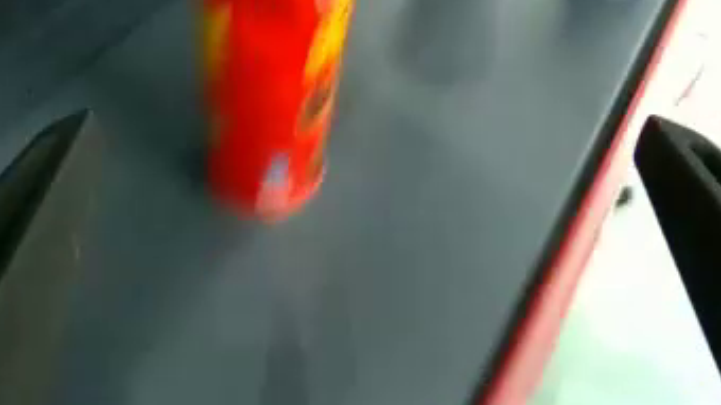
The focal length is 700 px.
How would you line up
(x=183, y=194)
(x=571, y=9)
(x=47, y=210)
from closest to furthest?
(x=47, y=210) < (x=183, y=194) < (x=571, y=9)

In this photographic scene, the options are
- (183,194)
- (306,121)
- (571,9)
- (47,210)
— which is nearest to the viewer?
(47,210)

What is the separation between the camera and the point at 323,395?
12.87 inches

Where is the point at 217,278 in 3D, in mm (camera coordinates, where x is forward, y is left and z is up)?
(354, 73, -39)

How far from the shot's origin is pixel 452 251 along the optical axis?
0.38m

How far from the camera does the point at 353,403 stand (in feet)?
1.07

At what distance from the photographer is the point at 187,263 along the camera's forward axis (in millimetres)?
357

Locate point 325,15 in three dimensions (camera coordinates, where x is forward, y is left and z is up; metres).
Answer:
(0.269, 0.014, 0.073)

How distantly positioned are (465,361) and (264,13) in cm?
19.2

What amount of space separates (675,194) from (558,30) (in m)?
0.40

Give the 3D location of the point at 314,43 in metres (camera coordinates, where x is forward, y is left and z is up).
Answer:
(0.279, 0.019, 0.064)

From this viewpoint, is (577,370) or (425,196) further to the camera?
(577,370)

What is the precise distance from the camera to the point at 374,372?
33.6cm

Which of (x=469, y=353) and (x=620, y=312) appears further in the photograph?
(x=620, y=312)

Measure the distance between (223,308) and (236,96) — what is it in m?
0.11

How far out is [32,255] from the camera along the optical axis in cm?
9.5

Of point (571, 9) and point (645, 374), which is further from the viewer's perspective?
point (645, 374)

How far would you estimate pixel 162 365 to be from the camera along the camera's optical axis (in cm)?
32.6

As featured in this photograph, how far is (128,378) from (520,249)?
0.21m

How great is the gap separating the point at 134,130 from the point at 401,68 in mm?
175

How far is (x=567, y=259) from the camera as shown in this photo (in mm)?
392

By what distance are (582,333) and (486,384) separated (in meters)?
1.14

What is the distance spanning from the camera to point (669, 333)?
145.8 centimetres
